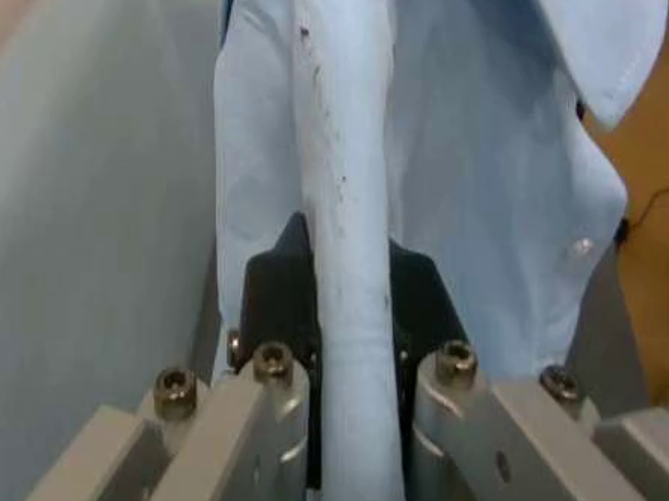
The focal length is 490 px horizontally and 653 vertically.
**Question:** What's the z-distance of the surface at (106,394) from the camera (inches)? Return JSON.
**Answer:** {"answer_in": 21.0}

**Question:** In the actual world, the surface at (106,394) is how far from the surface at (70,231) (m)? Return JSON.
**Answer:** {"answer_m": 0.145}

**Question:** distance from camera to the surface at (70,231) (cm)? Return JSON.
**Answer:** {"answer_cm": 49.7}

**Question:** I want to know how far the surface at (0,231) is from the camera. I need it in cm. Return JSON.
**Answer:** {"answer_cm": 41.7}

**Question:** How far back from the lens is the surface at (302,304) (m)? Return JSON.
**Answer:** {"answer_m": 0.110}

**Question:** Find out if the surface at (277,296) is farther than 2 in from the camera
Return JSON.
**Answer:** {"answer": true}

